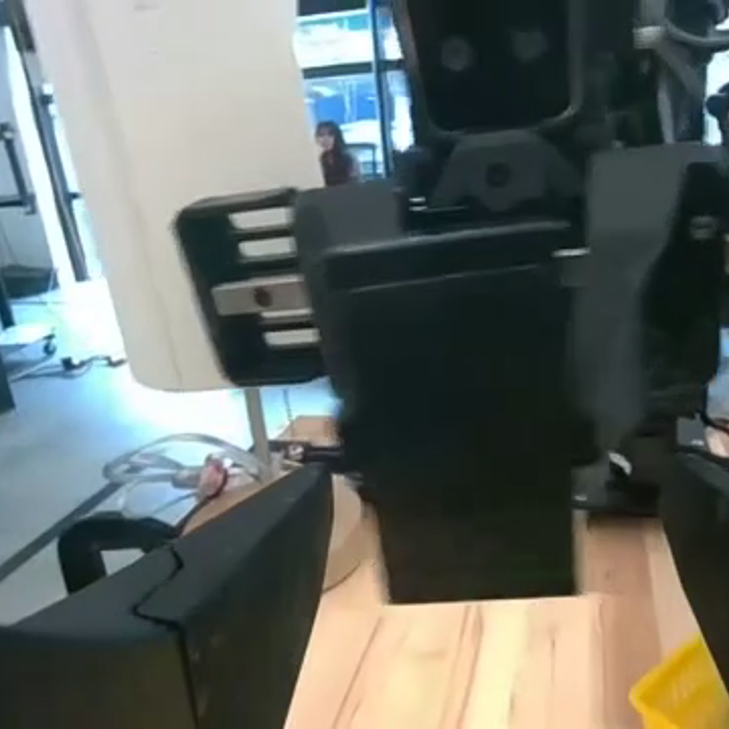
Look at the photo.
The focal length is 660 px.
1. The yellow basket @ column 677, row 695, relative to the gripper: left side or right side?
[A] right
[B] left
A
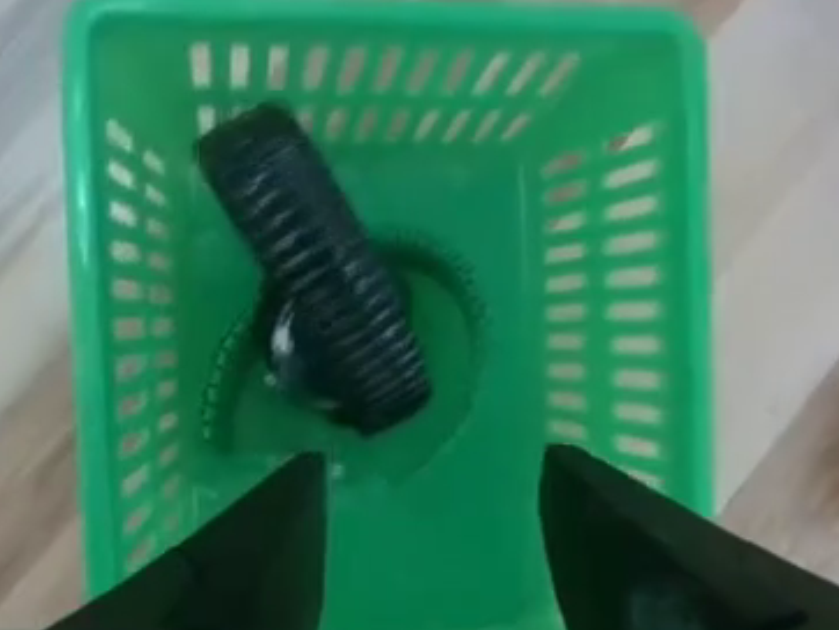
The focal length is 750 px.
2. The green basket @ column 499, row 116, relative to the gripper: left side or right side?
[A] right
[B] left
A
